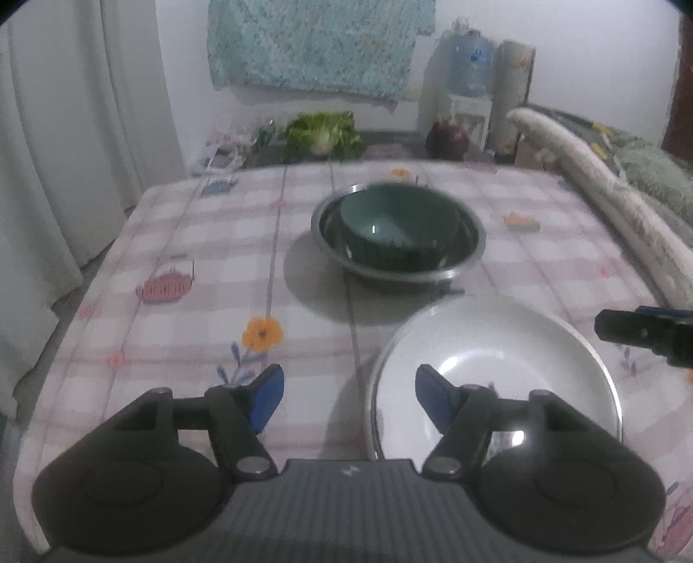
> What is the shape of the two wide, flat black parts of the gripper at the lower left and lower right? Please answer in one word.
Round
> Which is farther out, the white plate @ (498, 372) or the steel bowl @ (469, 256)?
the steel bowl
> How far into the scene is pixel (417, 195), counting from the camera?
330 millimetres
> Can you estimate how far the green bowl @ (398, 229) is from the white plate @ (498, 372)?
189 millimetres
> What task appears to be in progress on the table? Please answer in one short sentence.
Bowls appear to be being nested or stacked inside one another.
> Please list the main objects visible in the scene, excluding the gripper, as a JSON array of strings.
["dark green bowl", "steel bowl", "large shiny white or metal dish", "checked tablecloth", "leafy green vegetables", "large blue water bottle", "patterned blue cloth", "pale curtain"]
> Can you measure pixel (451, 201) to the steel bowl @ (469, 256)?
94 millimetres
